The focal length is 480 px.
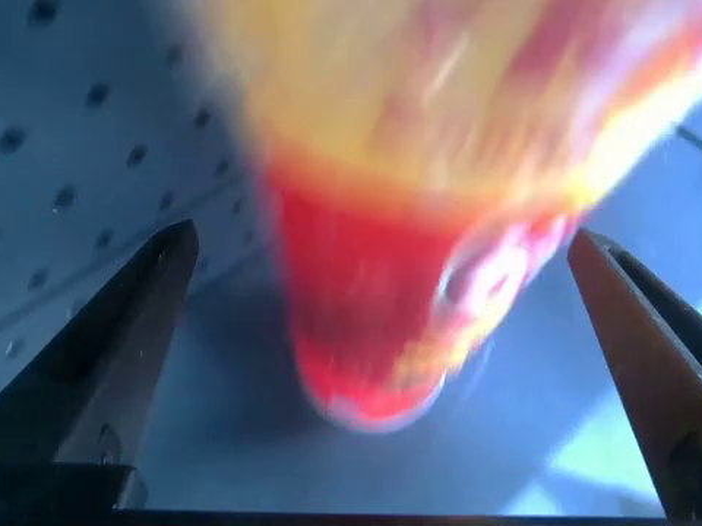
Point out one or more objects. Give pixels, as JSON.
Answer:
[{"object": "can", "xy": [419, 322]}]

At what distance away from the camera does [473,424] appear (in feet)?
0.67

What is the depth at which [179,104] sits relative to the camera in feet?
0.49

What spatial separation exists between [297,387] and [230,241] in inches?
2.80

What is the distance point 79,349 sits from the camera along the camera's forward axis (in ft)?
0.27

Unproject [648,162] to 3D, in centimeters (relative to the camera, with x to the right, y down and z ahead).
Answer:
(17.3, -5.8, 28.0)

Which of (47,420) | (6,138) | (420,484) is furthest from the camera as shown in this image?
(420,484)

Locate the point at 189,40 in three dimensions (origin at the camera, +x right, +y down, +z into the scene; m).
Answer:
(-0.046, -0.064, 0.138)

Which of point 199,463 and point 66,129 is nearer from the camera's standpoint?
point 66,129

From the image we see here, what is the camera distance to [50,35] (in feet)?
0.38

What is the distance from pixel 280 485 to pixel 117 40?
6.46 inches

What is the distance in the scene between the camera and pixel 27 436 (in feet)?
0.22

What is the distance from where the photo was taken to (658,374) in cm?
9.0

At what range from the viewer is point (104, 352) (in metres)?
0.08

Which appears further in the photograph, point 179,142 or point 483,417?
point 483,417

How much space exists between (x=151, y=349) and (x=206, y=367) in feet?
0.40

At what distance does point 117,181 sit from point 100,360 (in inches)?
3.62

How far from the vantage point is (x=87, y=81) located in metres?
0.13
